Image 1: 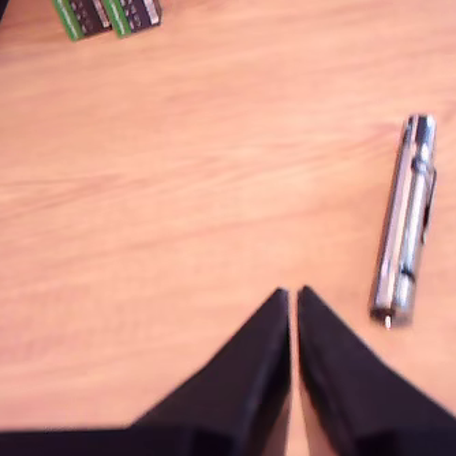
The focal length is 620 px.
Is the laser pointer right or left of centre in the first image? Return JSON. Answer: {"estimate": "right"}
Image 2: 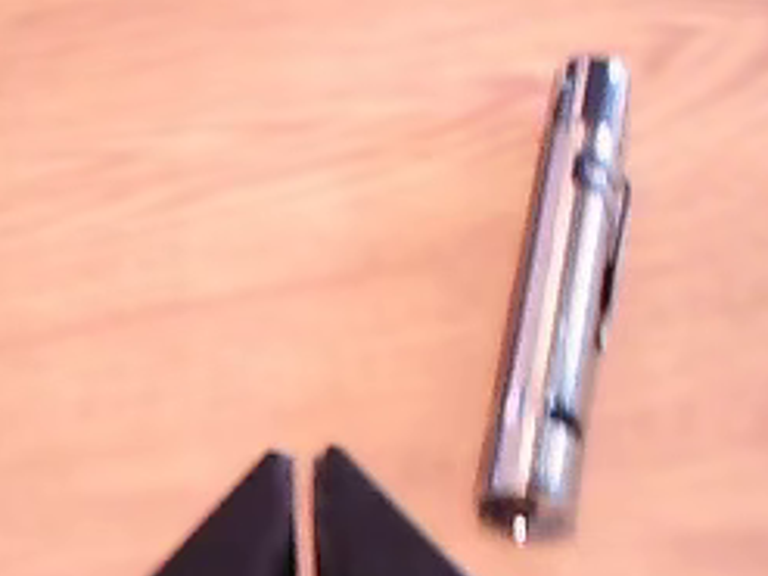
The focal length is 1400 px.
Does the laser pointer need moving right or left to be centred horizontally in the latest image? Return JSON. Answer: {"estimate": "left"}
